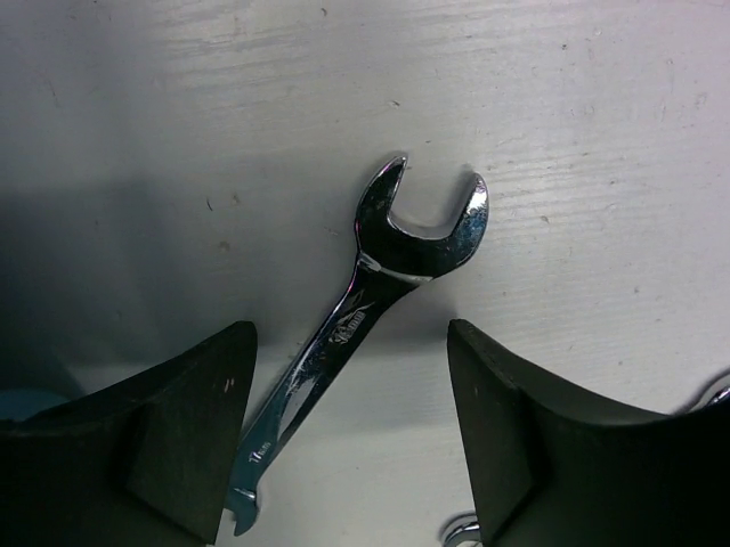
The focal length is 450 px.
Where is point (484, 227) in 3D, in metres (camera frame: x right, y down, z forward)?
(0.034, -0.015, 0.130)

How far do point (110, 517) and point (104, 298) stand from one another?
9.0cm

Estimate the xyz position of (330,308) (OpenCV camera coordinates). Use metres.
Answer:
(-0.012, 0.009, 0.144)

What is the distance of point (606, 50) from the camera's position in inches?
4.39

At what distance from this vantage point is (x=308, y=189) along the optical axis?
12.6cm

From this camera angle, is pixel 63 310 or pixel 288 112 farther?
pixel 63 310

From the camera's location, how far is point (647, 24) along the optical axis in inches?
4.29

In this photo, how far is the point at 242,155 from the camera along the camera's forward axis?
121mm

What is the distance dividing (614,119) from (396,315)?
0.084 m

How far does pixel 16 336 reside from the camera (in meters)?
0.145

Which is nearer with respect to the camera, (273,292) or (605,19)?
(605,19)

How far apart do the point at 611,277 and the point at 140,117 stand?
146 millimetres

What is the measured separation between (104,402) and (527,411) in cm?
7.5

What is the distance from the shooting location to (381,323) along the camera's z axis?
14.8 cm

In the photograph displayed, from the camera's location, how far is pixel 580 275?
14.2cm

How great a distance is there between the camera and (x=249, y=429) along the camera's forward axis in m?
0.165

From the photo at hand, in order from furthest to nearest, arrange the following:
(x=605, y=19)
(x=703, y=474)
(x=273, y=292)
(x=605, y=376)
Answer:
(x=605, y=376)
(x=273, y=292)
(x=605, y=19)
(x=703, y=474)

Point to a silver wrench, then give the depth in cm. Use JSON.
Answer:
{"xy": [365, 331], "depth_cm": 14.5}
